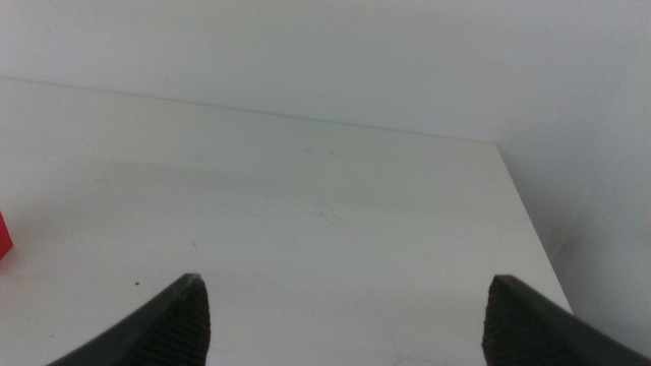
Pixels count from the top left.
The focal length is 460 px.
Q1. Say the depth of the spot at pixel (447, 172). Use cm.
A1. The camera is 57.3 centimeters from the spot at pixel (447, 172).

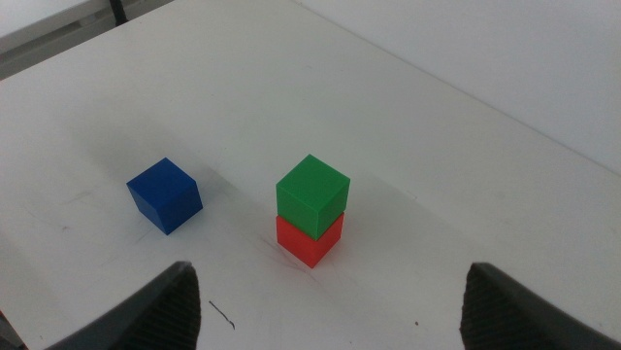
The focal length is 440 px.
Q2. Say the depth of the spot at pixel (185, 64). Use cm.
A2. The camera is 66.6 centimeters from the spot at pixel (185, 64).

